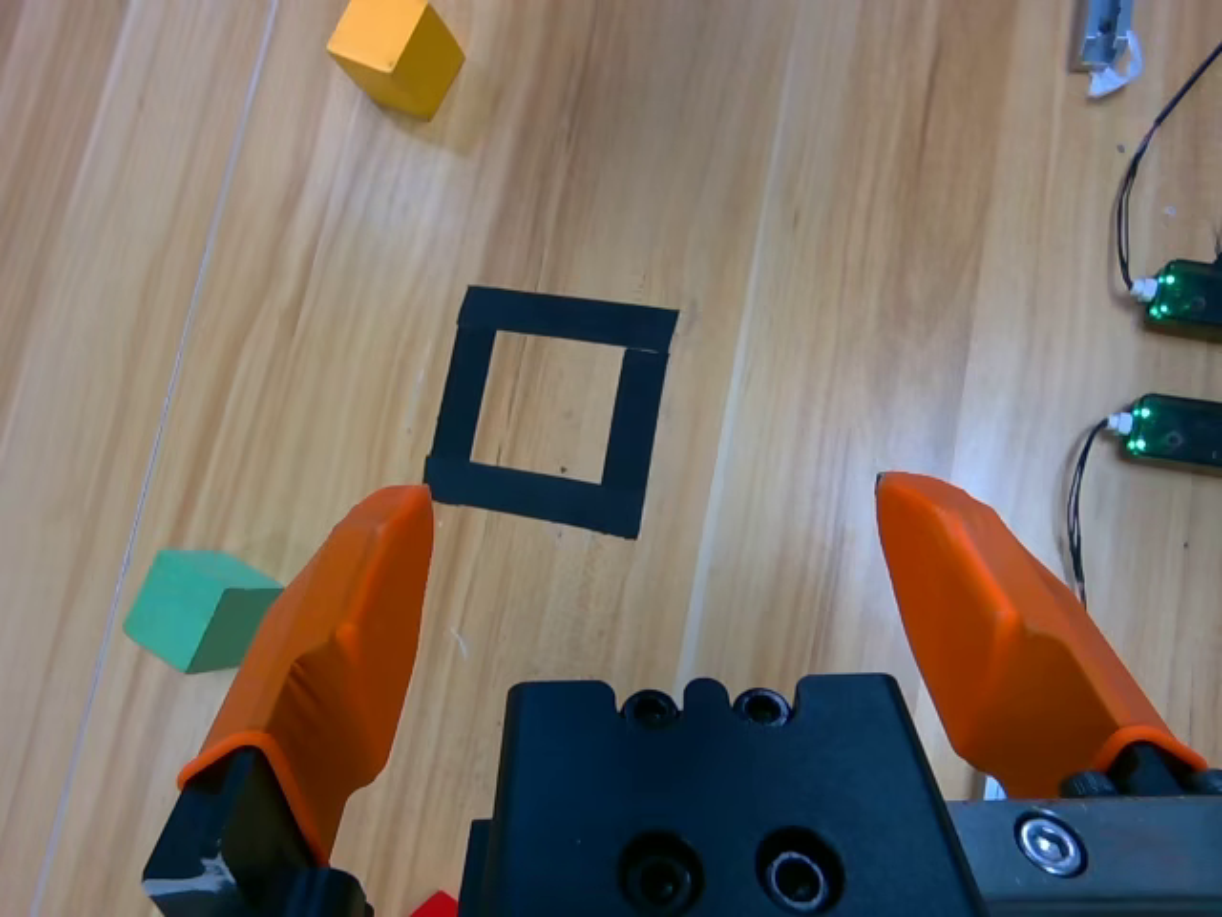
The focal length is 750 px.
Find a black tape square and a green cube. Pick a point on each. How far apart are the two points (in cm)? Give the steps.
Black tape square: pixel (644, 423), depth ~ 32.5 cm
Green cube: pixel (201, 608), depth ~ 31.5 cm
Gap in the image plane ~ 20.3 cm
Depth gap = 32.5 - 31.5 = 1.0 cm
Total distance = sqrt(gap in the image plane**2 + depth gap**2) = sqrt(20.3**2 + 1.0**2) = 20.3 cm
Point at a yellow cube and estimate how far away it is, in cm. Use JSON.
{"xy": [396, 50], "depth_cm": 33.8}
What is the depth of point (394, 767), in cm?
32.7
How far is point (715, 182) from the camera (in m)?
0.33
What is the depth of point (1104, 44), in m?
0.29
